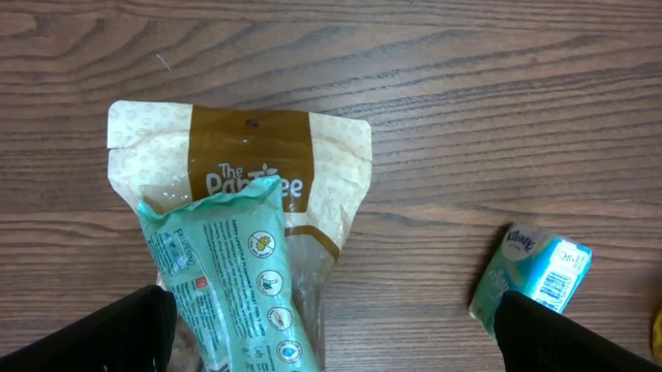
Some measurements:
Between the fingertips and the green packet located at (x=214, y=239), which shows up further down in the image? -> The fingertips.
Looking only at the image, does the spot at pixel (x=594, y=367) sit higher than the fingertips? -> No.
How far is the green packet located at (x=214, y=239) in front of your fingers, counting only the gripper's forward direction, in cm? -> 6.1 centimetres.
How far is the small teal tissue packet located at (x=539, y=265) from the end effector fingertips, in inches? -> 6.2 inches.
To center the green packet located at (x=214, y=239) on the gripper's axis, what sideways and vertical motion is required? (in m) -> Left: 0.055 metres; down: 0.020 metres.
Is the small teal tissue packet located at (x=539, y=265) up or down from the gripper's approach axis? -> Down.
